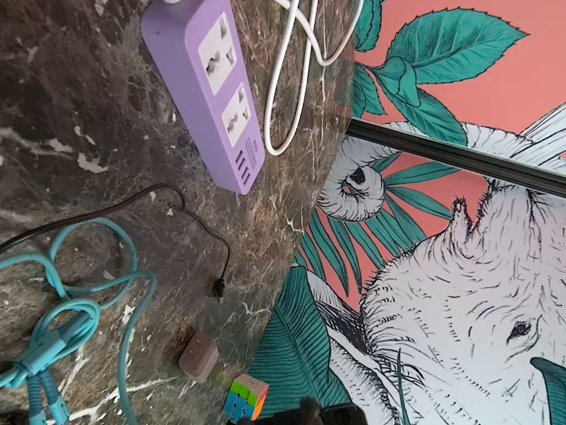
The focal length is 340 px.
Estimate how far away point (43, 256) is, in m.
0.18
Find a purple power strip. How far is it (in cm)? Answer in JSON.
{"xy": [189, 32], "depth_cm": 18.4}
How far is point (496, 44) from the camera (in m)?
0.56
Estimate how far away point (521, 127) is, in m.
0.68
